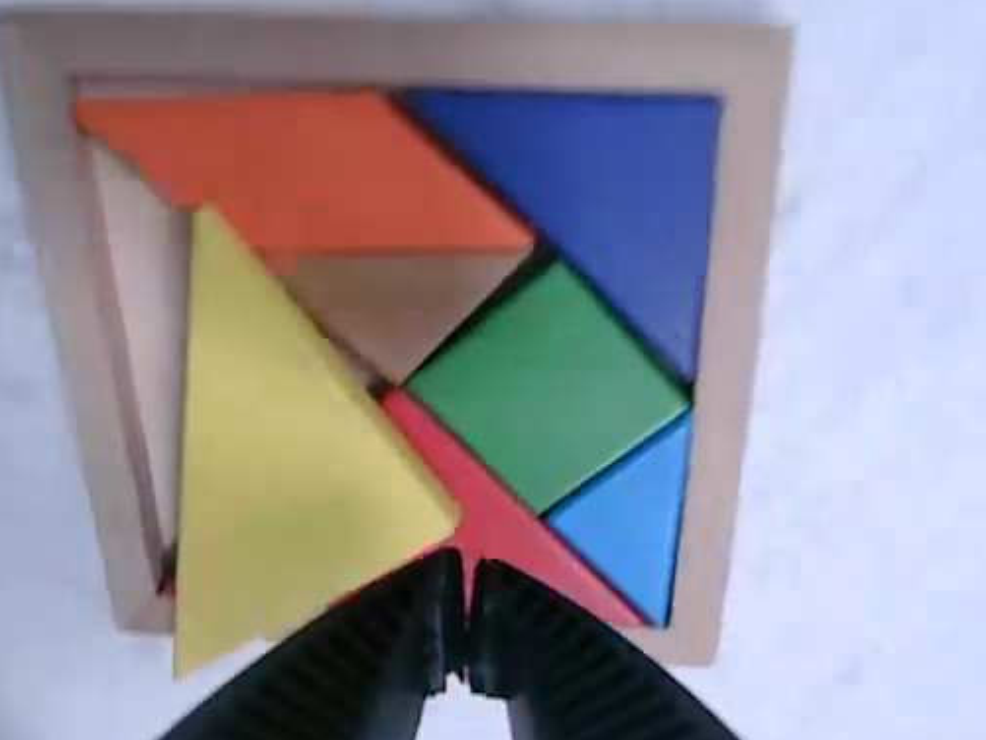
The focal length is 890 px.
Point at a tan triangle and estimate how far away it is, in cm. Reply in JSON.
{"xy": [392, 306], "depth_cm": 15.2}
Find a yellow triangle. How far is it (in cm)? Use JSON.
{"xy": [309, 496], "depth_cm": 16.4}
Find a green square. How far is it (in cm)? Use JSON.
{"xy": [550, 388], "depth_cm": 15.6}
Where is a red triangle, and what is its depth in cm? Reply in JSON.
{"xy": [496, 530], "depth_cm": 16.8}
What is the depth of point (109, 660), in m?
0.194
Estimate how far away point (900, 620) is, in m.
0.172
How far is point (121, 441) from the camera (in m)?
0.162
